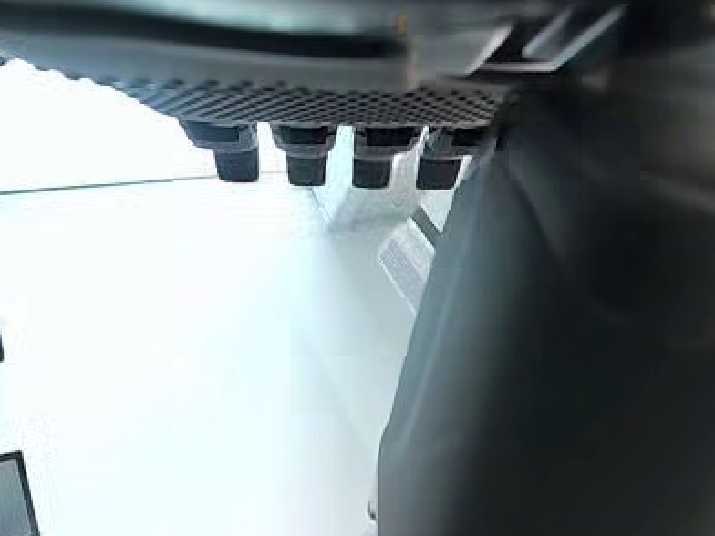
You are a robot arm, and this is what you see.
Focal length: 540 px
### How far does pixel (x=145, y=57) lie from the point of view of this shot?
About 58 millimetres.

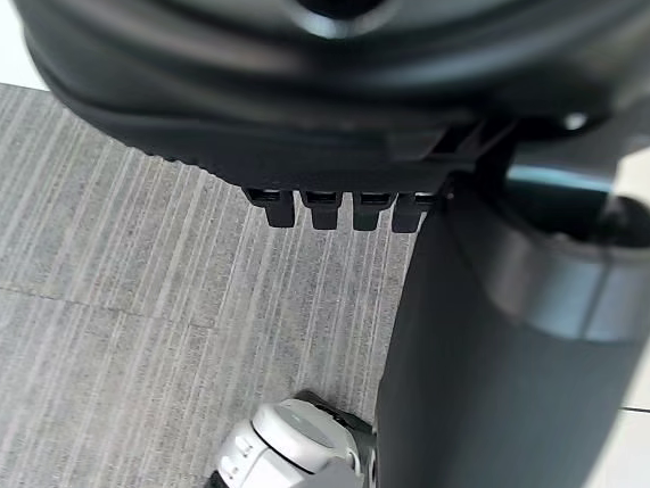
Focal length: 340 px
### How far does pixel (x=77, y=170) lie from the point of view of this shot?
About 705 millimetres.

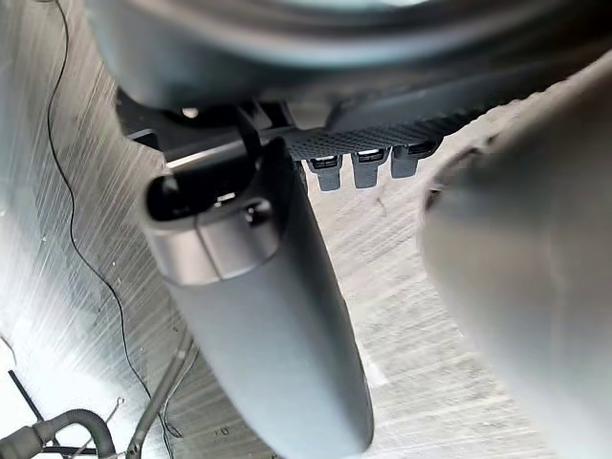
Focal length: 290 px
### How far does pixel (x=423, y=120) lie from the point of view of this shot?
About 64 millimetres.

